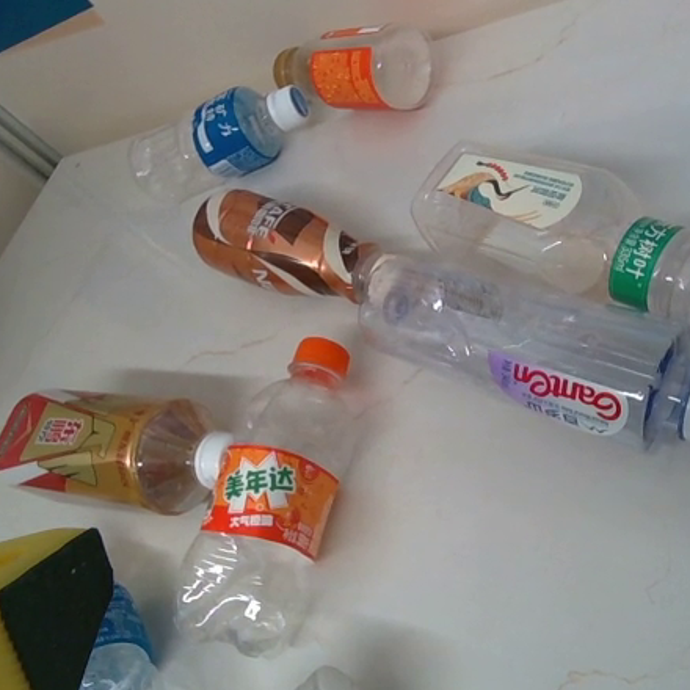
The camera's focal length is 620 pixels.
Relative to the end effector, the orange-capped bottle near <270, 507> falls on the left.
The forward offset of the orange-capped bottle near <270, 507> from the gripper's fingertips along the gripper's axis is 5.6 in.
